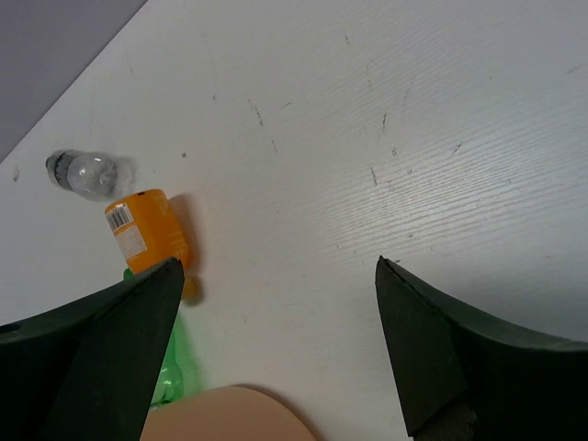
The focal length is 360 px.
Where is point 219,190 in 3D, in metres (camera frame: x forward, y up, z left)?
(0.378, 0.037, 0.079)

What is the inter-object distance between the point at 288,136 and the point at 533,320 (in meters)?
0.237

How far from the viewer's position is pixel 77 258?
53.8 cm

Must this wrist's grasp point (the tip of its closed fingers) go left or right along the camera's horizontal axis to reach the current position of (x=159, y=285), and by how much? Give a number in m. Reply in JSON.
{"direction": "left", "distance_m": 0.039}

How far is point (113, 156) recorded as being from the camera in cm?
48.8

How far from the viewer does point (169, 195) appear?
0.422m

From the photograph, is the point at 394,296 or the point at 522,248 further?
the point at 522,248

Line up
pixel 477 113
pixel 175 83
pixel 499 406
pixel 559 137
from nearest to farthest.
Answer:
pixel 499 406 < pixel 559 137 < pixel 477 113 < pixel 175 83

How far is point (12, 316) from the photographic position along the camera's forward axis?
672mm

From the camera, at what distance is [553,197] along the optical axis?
0.221 meters

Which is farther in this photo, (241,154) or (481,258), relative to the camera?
(241,154)

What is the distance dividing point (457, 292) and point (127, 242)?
1.000ft

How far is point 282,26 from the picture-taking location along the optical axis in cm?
33.6

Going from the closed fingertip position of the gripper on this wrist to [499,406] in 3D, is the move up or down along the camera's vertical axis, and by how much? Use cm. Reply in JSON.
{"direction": "down", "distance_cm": 1.6}

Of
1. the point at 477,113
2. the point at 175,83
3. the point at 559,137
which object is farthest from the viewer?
the point at 175,83

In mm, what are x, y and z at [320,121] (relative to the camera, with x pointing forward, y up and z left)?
(312, 91, -22)

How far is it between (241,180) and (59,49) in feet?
1.177

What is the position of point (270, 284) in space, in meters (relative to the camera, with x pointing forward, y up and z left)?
(0.340, -0.055, 0.022)

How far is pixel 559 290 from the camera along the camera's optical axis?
0.219 m

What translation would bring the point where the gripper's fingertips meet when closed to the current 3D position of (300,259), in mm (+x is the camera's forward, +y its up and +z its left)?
(172, -13, -12)

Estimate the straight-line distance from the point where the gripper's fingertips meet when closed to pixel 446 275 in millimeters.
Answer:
157

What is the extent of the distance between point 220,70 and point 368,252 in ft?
0.819

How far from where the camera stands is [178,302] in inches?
5.57

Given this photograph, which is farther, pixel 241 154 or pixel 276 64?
pixel 241 154

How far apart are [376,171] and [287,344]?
0.174 metres

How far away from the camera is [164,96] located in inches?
16.89

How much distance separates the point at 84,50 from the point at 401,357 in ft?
1.923
